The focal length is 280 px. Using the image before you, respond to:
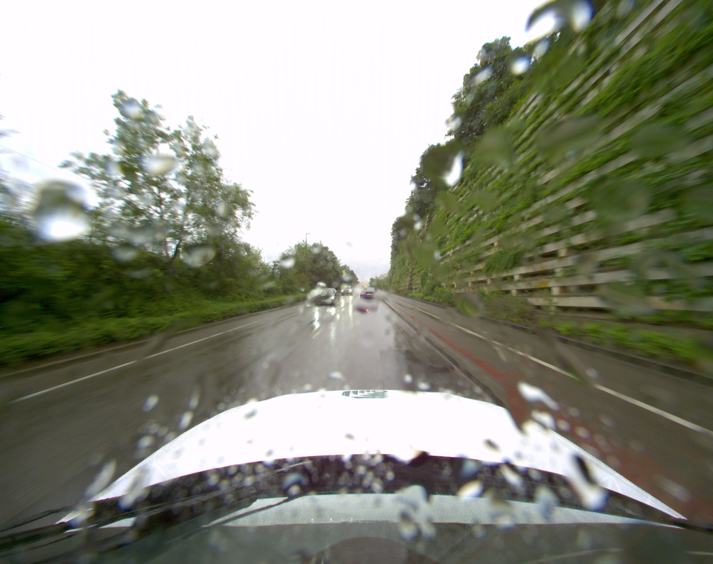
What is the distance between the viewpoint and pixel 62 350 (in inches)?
236

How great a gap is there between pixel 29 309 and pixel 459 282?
17571 millimetres

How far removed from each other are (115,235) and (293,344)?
6.27m

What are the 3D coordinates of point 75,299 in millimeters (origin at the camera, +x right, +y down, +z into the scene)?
(-7378, 443, 7471)

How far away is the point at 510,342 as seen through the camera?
6.36m

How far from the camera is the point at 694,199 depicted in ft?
15.6

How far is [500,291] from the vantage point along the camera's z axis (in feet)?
38.4

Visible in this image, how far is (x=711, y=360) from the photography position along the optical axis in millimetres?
3901

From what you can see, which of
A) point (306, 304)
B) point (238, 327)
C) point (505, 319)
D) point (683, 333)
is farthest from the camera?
point (306, 304)

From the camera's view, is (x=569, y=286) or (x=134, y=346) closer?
(x=134, y=346)

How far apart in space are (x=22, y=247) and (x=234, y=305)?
26.1 feet

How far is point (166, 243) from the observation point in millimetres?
12504

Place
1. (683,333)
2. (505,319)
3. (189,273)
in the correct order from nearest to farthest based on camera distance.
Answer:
(683,333) < (505,319) < (189,273)

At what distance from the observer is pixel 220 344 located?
24.4 ft

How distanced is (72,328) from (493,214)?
17059 mm

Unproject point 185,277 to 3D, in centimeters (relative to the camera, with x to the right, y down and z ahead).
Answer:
(-798, -20, 1324)

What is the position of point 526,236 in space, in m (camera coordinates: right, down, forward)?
(6.30, -1.65, 10.26)

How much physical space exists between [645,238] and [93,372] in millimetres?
11320

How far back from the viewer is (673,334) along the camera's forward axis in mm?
4873

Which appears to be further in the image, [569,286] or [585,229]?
[569,286]

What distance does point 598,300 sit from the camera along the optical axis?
22.2ft

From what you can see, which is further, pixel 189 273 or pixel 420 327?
pixel 189 273

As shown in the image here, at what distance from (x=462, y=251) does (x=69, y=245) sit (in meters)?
17.5
